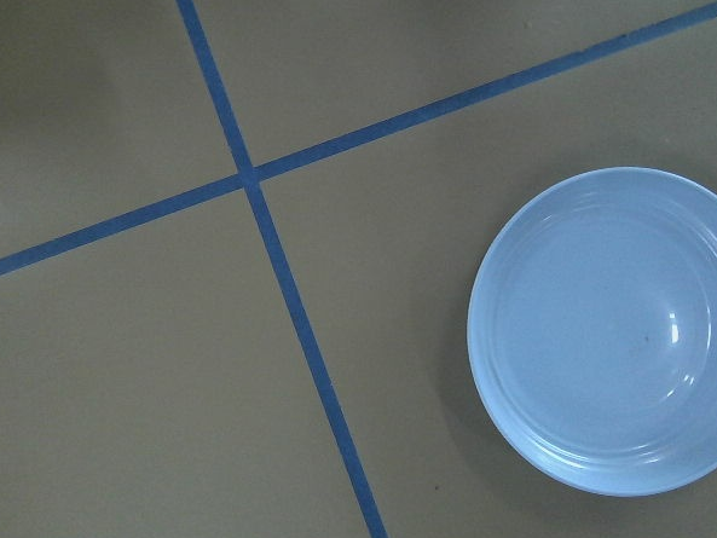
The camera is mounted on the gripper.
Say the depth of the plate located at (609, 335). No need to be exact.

36 cm

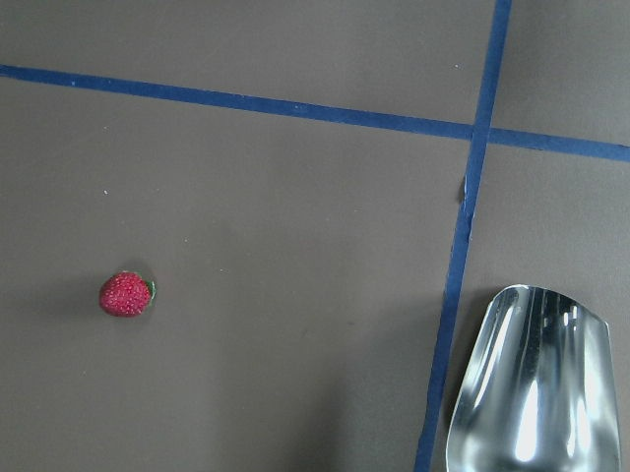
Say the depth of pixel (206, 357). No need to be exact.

32 cm

